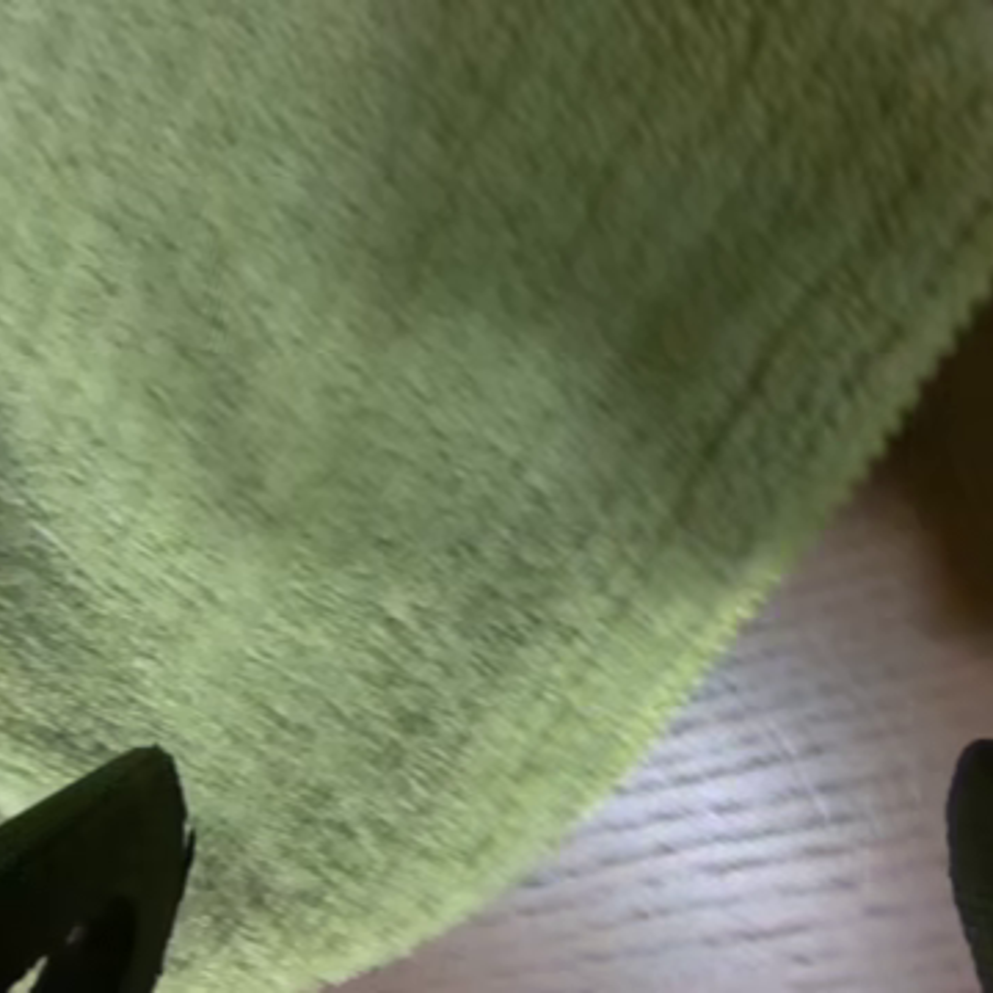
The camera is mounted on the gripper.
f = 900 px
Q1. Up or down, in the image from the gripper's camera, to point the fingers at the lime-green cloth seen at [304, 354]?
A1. up

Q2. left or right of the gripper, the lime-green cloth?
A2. left

